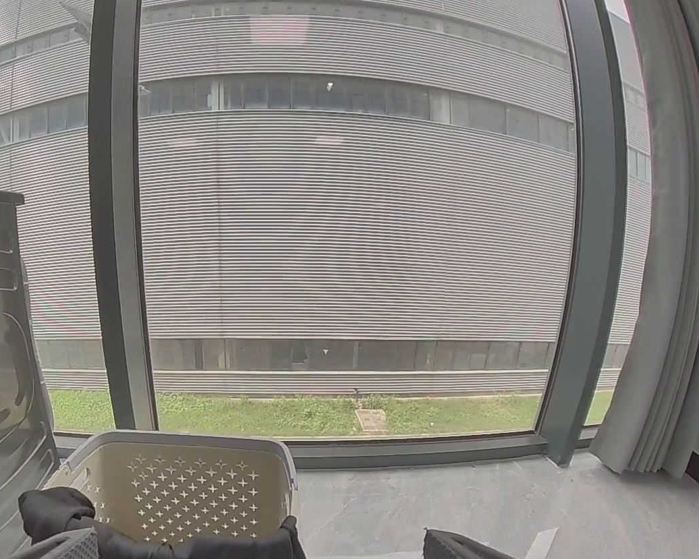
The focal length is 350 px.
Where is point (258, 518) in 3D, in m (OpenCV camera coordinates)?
(-0.156, 0.461, 0.562)

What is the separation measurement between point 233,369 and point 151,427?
0.33m

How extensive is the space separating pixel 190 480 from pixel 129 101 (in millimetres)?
973

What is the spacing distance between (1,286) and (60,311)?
37.9 cm

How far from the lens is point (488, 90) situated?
1084mm

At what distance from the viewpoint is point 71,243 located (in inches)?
32.17

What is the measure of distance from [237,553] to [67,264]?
945 mm

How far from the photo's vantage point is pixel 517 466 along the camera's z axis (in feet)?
3.70

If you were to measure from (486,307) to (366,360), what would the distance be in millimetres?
438

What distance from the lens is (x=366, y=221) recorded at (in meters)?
1.03

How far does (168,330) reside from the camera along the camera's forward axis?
0.93 metres

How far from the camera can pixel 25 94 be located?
746 mm

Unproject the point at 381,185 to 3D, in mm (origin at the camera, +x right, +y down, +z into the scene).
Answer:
(96, -269, 1033)

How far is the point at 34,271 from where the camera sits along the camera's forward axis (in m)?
0.79

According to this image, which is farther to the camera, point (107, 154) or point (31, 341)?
point (107, 154)

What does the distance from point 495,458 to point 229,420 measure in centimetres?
96.9

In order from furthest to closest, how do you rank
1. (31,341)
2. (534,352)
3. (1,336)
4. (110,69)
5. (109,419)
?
(534,352) → (109,419) → (110,69) → (31,341) → (1,336)

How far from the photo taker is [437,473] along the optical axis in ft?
3.48

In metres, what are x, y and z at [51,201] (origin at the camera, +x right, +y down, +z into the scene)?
(-0.835, -0.279, 0.793)

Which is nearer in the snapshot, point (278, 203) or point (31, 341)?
point (31, 341)

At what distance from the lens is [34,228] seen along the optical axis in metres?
0.78

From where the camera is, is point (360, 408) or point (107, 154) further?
point (360, 408)

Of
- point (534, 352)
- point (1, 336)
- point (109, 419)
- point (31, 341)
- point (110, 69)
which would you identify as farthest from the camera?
point (534, 352)
